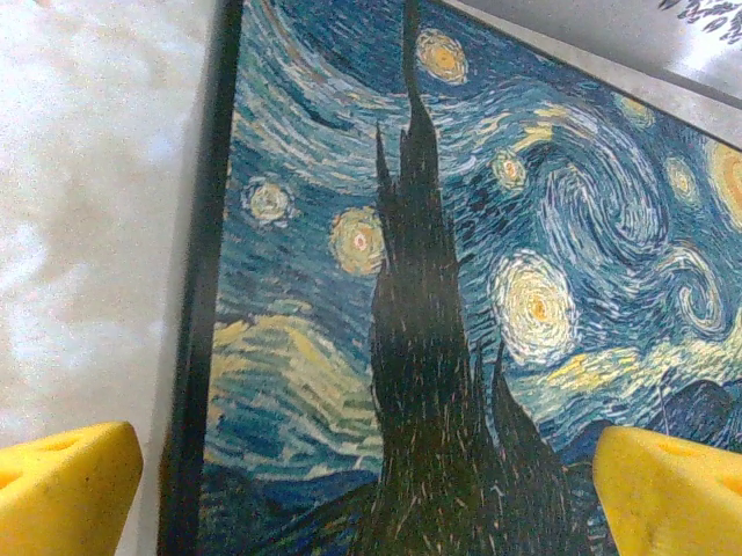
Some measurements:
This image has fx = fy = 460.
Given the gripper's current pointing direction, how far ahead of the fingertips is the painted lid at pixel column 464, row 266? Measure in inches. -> I'd say 1.3 in.
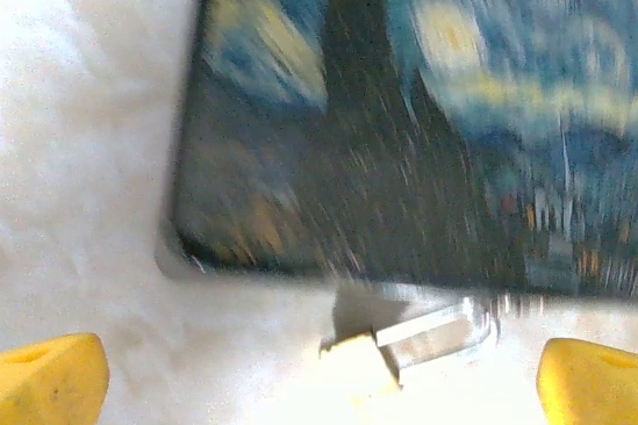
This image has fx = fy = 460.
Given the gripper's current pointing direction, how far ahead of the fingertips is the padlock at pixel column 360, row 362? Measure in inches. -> I'd say 3.4 in.
